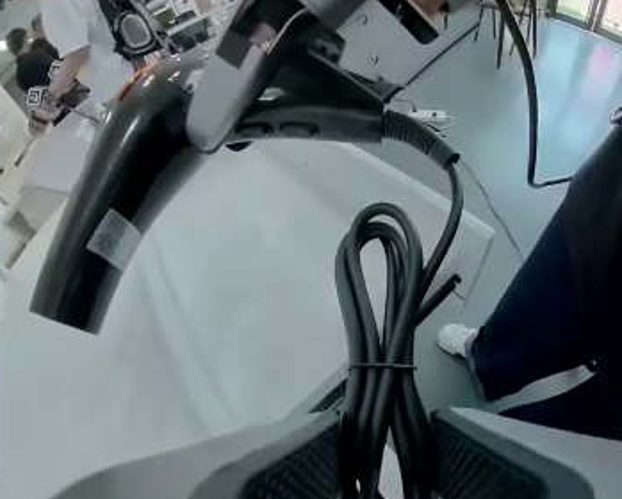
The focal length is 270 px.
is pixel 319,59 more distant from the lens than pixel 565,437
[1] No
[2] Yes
[2] Yes
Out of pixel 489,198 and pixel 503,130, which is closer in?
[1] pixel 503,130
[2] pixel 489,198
[2] pixel 489,198
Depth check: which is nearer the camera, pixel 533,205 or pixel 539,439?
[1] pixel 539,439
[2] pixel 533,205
[1] pixel 539,439
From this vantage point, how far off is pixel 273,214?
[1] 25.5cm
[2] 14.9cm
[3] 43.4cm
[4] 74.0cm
[3] 43.4cm
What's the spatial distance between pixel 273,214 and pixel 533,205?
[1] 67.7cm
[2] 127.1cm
[2] 127.1cm
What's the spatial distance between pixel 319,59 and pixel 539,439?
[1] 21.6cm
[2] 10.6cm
[1] 21.6cm
